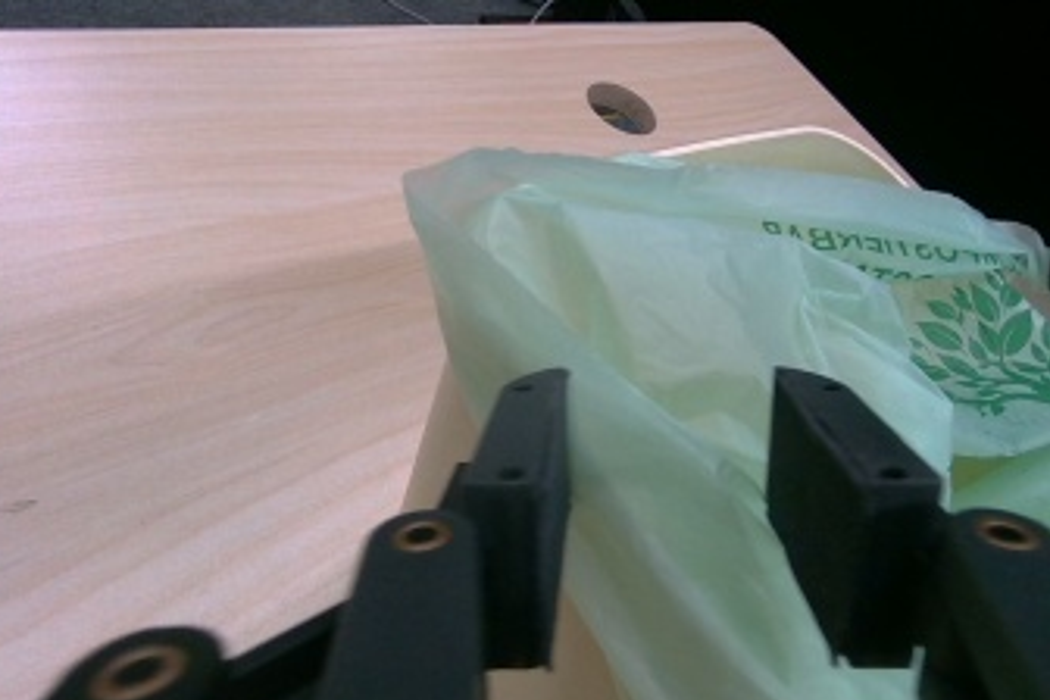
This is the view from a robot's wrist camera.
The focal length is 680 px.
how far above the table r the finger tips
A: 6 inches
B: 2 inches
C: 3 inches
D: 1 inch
A: 6 inches
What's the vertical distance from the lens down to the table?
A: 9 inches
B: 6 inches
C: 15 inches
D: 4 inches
A: 9 inches
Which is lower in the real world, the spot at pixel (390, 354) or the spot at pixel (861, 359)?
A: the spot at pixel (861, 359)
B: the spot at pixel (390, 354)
B: the spot at pixel (390, 354)
